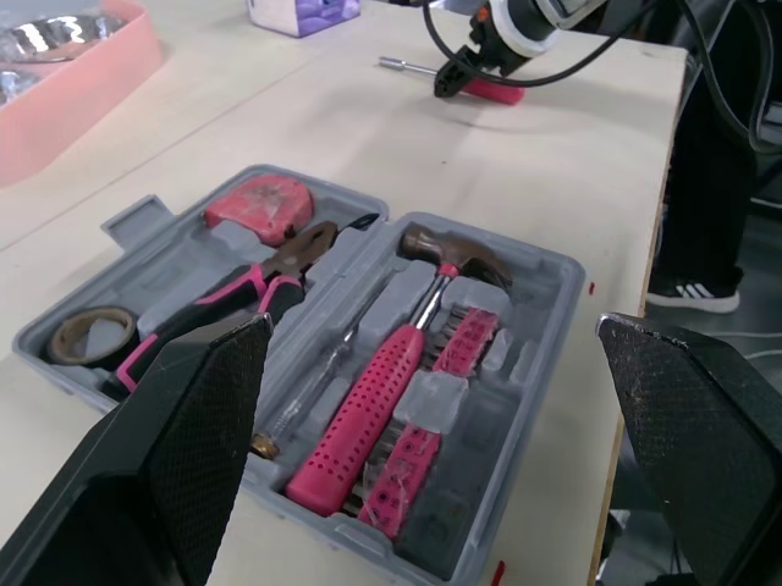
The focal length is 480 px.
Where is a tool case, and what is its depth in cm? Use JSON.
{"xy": [482, 412], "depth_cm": 22.6}
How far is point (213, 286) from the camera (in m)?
0.276
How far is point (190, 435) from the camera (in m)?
0.065
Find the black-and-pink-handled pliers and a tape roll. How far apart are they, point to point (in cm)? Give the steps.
Black-and-pink-handled pliers: at (270, 283), depth ≈ 26.6 cm
Tape roll: at (61, 348), depth ≈ 24.4 cm
Difference across the image ≈ 10.8 cm
Depth difference = 26.6 - 24.4 = 2.2 cm
Straight-line distance = sqrt(difference across the image^2 + depth difference^2) = sqrt(10.8^2 + 2.2^2) = 11.0 cm
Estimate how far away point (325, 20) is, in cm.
60.4
